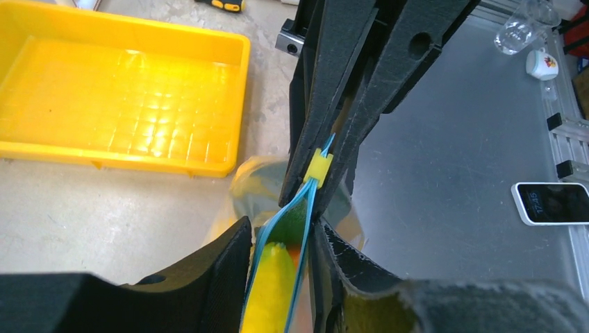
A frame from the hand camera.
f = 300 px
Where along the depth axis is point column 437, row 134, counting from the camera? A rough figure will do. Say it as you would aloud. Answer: Five hundred fifty-two millimetres
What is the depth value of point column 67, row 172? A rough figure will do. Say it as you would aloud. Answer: Four hundred ten millimetres
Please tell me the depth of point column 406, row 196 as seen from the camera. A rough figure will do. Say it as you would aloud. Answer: Four hundred eighty-seven millimetres
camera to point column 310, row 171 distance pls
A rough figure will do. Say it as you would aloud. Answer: One hundred twenty-two millimetres
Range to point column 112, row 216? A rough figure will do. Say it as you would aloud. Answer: Three hundred ninety-eight millimetres
